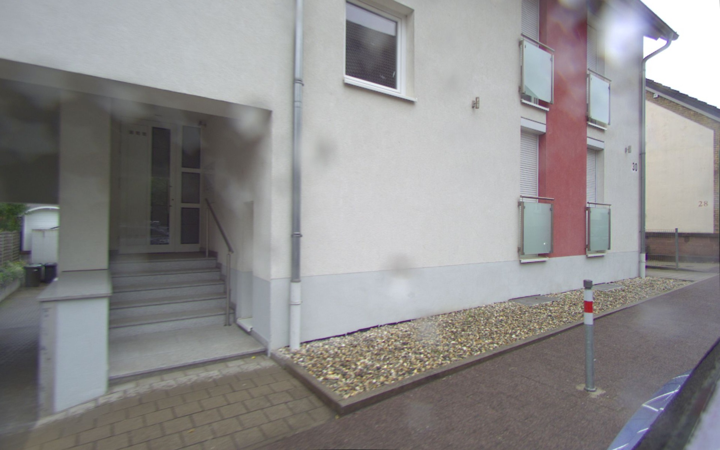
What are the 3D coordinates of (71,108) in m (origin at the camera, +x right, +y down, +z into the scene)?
(-3.57, -1.36, 4.68)

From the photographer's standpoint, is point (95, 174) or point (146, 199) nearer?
point (95, 174)

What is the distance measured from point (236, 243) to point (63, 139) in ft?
7.91

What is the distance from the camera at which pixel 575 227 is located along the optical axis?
7945mm

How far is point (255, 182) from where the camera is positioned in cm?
461

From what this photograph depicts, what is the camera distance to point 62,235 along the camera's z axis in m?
4.61

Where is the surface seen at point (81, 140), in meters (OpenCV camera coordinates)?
(-3.48, -0.98, 4.74)

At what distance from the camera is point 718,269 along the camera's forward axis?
11.2m

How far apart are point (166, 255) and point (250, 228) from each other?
2.63 metres

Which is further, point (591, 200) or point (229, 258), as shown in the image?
point (591, 200)

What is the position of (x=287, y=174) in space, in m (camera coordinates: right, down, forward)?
(-0.78, -0.51, 4.25)

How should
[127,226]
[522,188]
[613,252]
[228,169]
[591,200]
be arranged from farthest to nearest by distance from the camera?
1. [613,252]
2. [591,200]
3. [522,188]
4. [127,226]
5. [228,169]

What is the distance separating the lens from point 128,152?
658 cm

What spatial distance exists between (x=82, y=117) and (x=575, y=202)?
29.0ft

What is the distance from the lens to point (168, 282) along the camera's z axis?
17.8ft

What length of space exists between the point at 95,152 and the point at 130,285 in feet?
5.77

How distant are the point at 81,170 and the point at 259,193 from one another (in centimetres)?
237

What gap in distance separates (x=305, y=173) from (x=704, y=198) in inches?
732

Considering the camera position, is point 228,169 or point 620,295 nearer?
point 228,169

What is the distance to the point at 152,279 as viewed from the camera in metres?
5.38

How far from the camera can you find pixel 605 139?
8.70 metres

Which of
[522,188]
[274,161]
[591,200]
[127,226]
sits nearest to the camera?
[274,161]

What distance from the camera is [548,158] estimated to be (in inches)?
290
